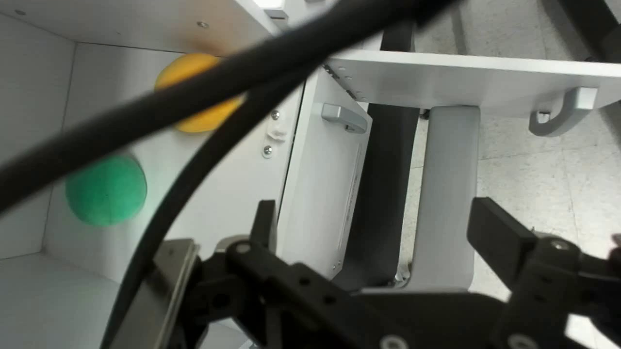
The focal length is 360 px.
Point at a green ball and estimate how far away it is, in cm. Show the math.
Pixel: (106, 188)
Edge pixels: (70, 208), (144, 177)
Span in pixels = √((144 − 70)² + (208 − 177)²) = 80 px
Real span ≈ 8.2 cm
Depth = focal length × real span / span in pixels = 360 × 8.2 / 80 = 36.9 cm
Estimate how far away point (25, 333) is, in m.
0.29
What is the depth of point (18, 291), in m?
0.34
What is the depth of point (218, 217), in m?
0.33
